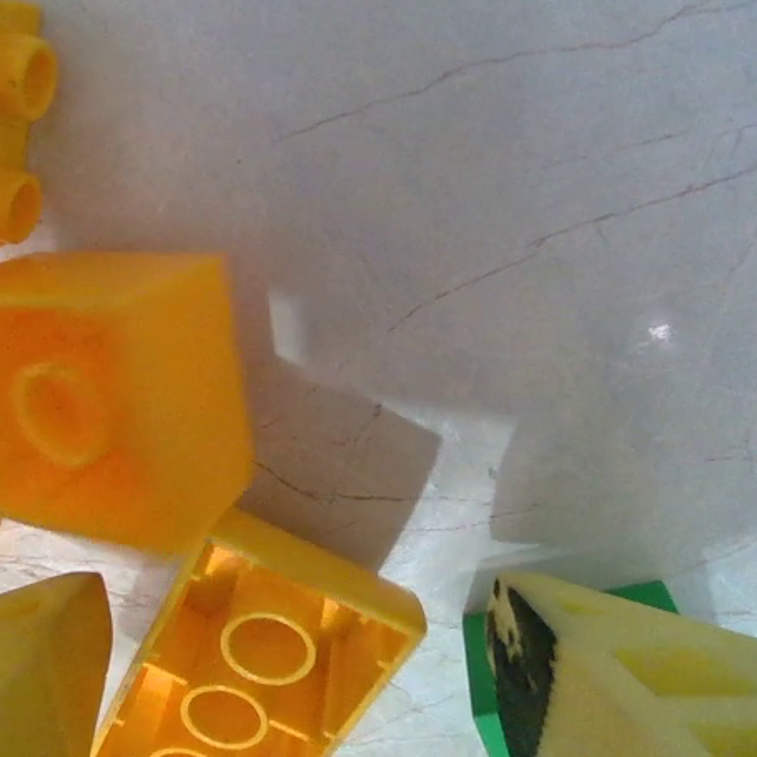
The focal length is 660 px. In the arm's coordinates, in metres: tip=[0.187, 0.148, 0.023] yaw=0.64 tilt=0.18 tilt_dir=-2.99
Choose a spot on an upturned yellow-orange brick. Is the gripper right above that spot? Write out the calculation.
Upturned yellow-orange brick: pixel (263, 658)
Where the gripper would land: (298, 606)
Error right in the picture ≈ -0.005 m
Error up in the picture ≈ -0.006 m
Picture right, in the arm's axes = (cos(yaw), sin(yaw)) = (cos(0.64), sin(0.64)) = (0.802, 0.597)
Picture up, in the arm's axes = (-sin(yaw), cos(yaw)) = (-0.597, 0.802)
Move = error right × picture right + error up × picture up = -0.005 × (0.802, 0.597) + (-0.006) × (-0.597, 0.802) = (0.000, -0.008) m
New position = tip + move = (0.187, 0.148) + (0.000, -0.008) = (0.187, 0.140) m
Distance to move = √(0.000² + (-0.008)²) = 0.008 m
Lined up (within 0.02 m)? 0.008 < 0.02, so yes
